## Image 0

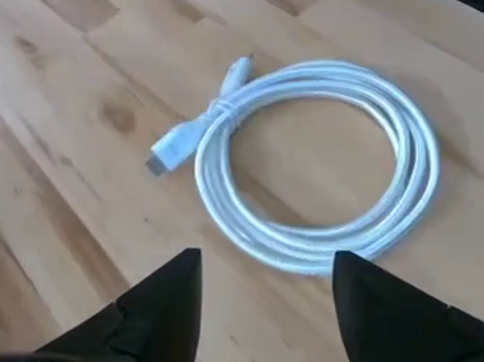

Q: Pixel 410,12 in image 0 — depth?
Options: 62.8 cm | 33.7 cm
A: 33.7 cm
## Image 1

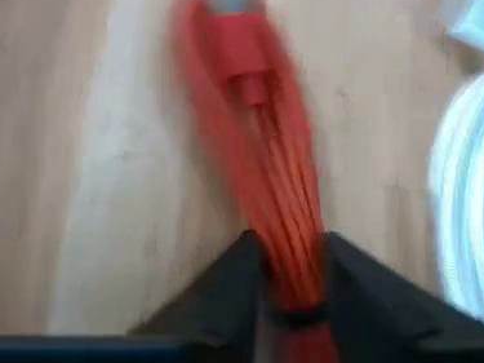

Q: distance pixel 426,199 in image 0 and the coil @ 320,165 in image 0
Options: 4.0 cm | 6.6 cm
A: 6.6 cm
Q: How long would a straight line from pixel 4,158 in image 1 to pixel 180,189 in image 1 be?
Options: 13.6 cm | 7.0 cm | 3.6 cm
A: 3.6 cm
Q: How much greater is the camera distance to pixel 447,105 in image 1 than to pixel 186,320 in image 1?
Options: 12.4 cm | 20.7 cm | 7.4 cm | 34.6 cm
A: 7.4 cm
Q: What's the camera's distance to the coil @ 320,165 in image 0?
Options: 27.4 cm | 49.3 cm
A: 27.4 cm
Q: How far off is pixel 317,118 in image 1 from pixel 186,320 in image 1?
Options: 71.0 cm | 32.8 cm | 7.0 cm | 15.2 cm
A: 7.0 cm
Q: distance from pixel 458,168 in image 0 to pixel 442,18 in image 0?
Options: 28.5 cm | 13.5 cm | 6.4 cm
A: 13.5 cm
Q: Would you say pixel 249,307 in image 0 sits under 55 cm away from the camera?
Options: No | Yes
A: Yes
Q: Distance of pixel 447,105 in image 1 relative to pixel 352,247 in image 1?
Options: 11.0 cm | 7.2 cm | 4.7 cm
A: 7.2 cm
